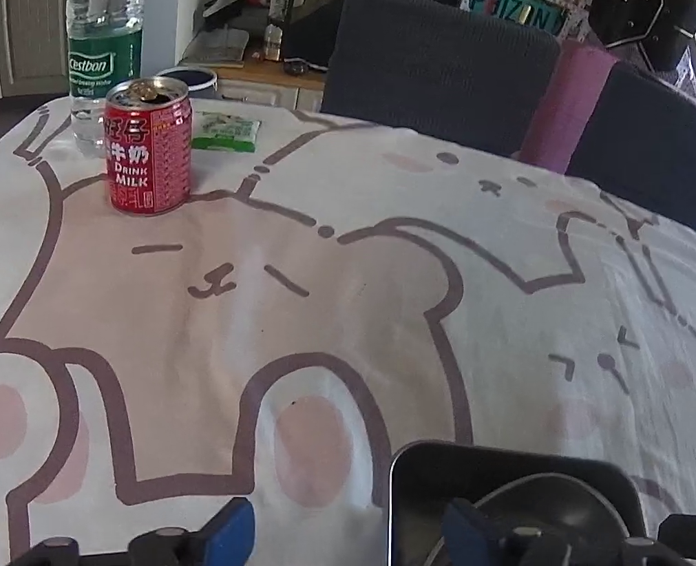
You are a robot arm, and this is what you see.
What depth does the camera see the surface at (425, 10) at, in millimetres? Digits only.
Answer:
756
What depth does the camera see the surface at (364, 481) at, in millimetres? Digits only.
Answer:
243
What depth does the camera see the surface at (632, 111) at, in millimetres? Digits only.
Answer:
889
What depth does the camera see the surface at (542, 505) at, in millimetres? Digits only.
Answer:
192
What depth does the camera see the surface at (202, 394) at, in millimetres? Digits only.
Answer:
262
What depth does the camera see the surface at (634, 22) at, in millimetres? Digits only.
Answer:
1515
